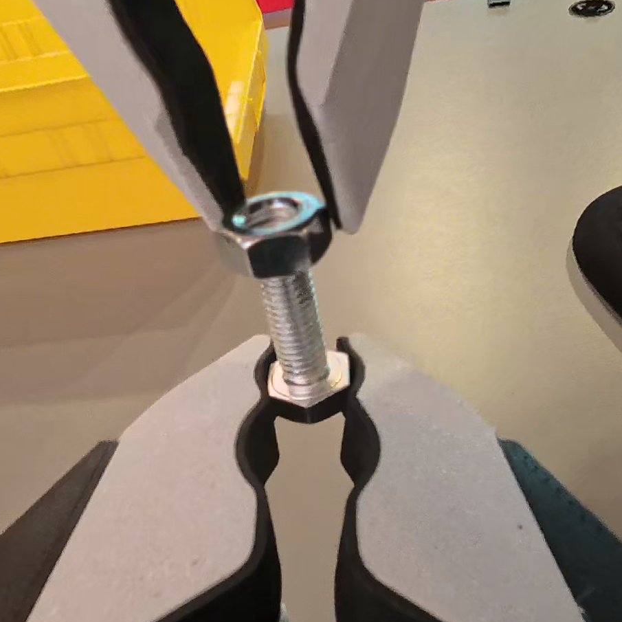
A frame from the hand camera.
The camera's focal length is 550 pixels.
Question: Say which is nearer to the lens: pixel (418, 113) or pixel (484, 247).
Answer: Pixel (484, 247)

Question: Pixel (295, 176) and pixel (493, 445): which of them is farther from the lens?
Answer: Pixel (295, 176)

Question: Compare the depth of pixel (1, 150) and pixel (610, 26). Which is farther?
Answer: Pixel (610, 26)

